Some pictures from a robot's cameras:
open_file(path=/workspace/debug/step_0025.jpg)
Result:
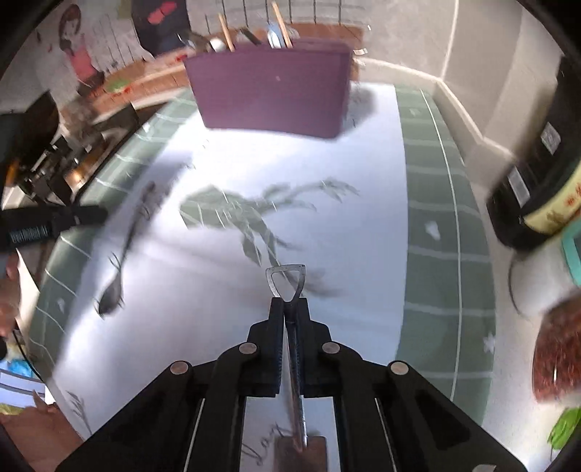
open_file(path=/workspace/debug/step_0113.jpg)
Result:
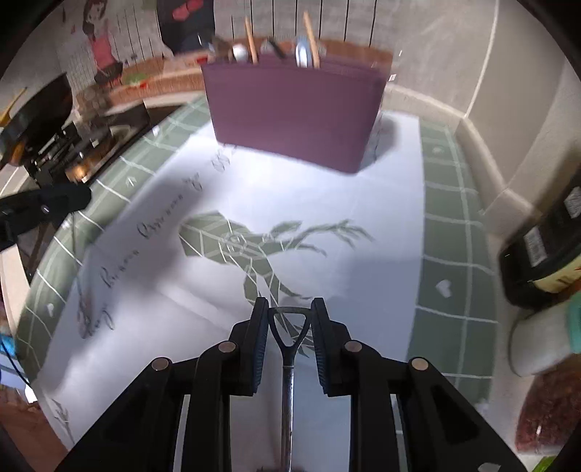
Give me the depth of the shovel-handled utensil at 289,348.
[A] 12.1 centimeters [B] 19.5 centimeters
A
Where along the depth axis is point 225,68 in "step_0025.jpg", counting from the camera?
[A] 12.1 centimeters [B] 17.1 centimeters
B
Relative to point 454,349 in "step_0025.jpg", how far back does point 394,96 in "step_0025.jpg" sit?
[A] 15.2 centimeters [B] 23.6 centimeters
A
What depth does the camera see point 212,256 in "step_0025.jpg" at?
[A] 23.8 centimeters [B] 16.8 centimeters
B
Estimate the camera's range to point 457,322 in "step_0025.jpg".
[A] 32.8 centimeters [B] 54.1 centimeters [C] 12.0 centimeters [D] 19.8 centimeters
C
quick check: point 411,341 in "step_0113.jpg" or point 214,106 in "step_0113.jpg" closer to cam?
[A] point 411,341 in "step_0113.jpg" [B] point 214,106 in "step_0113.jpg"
A
